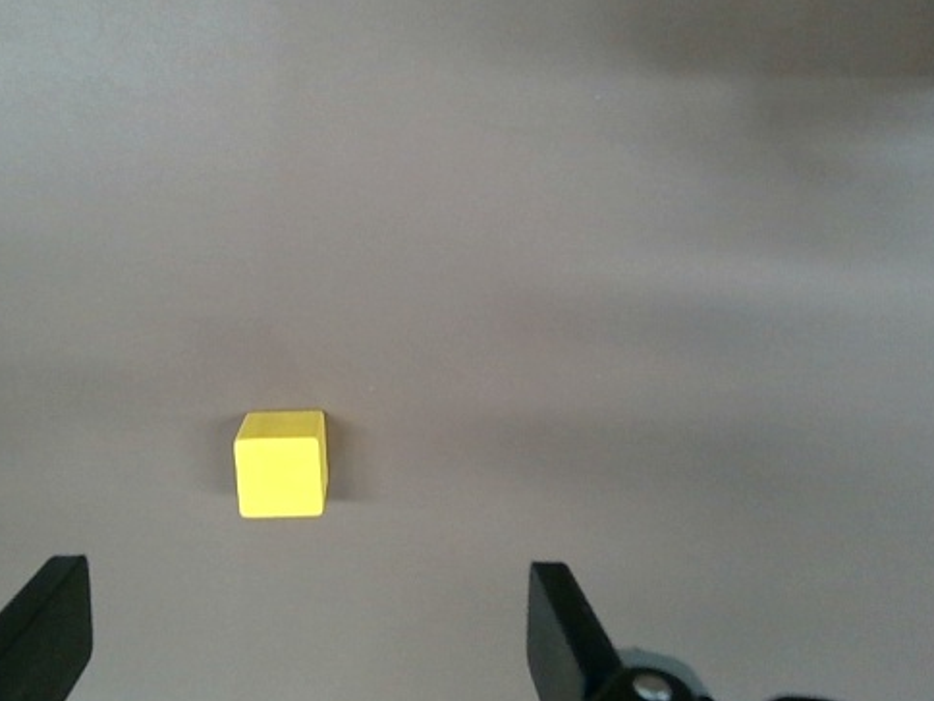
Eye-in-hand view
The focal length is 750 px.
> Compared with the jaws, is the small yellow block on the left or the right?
left
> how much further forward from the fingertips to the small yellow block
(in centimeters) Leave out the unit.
26.3
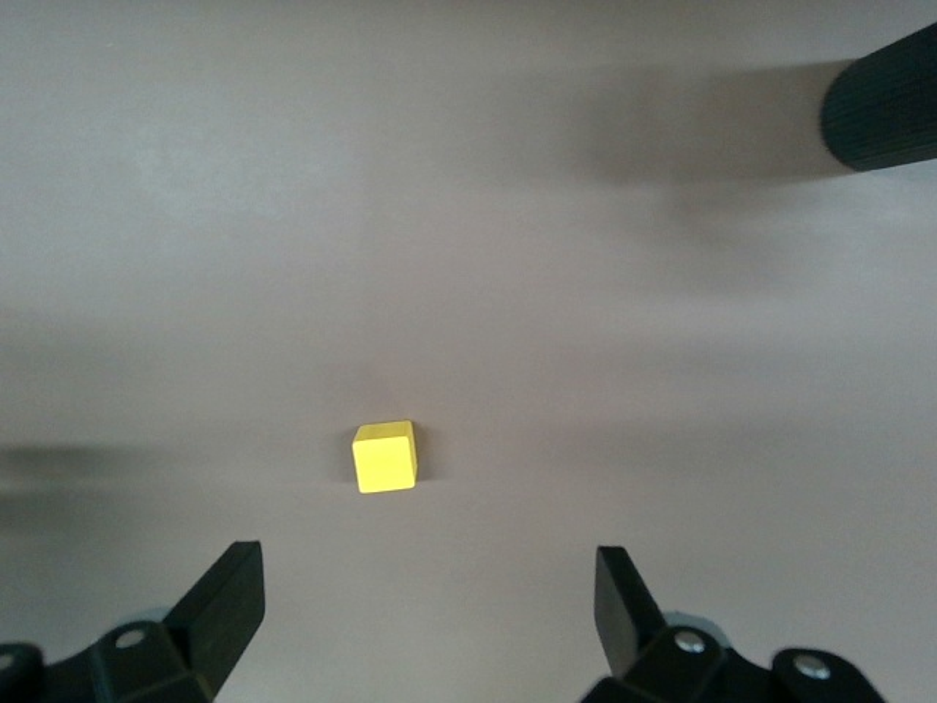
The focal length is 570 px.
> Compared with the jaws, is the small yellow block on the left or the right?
left
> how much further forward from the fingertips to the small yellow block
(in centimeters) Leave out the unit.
32.9
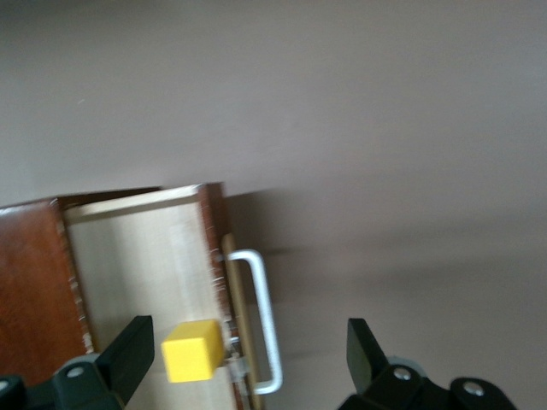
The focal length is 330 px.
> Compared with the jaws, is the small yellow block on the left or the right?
left
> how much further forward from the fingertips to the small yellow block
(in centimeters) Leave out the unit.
18.3
